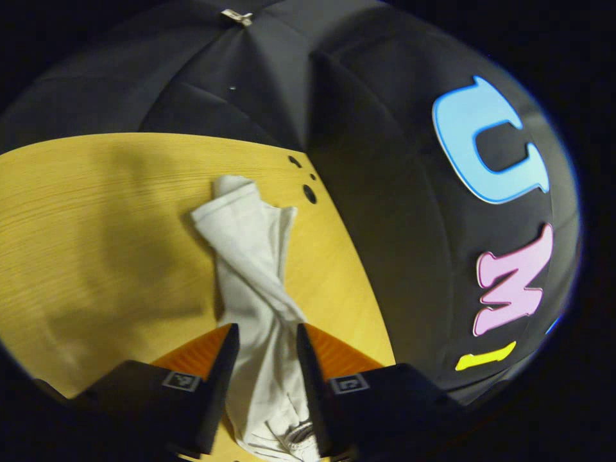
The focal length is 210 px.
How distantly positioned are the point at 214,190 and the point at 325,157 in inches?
15.36

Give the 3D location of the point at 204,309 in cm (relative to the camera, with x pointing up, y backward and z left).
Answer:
(-8.5, -16.1, 9.4)

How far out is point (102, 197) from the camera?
0.109m

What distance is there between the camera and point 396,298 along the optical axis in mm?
530

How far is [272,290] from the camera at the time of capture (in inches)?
8.41

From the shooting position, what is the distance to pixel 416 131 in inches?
13.85

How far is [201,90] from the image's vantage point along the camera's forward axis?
34.5cm

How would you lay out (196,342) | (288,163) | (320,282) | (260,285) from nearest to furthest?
(196,342) → (260,285) → (320,282) → (288,163)

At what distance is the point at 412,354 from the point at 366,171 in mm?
703

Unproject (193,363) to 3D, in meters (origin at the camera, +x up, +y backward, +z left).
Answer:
(-0.072, -0.066, 0.050)

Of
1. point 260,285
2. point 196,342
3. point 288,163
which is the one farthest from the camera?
point 288,163

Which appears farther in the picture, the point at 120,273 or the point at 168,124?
the point at 168,124

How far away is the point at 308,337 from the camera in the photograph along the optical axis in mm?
114

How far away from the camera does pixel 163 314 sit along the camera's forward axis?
12.6 centimetres

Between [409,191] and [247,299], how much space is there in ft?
1.376

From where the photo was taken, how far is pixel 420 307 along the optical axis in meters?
0.488

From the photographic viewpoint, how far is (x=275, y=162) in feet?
1.322

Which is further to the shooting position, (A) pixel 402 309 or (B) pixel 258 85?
(A) pixel 402 309

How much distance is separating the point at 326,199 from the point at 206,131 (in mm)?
389

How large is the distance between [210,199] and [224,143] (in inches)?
5.73

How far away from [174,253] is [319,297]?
245mm

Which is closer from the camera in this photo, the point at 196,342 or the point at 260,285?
the point at 196,342

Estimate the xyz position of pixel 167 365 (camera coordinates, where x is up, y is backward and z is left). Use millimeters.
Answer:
(-71, -57, 60)
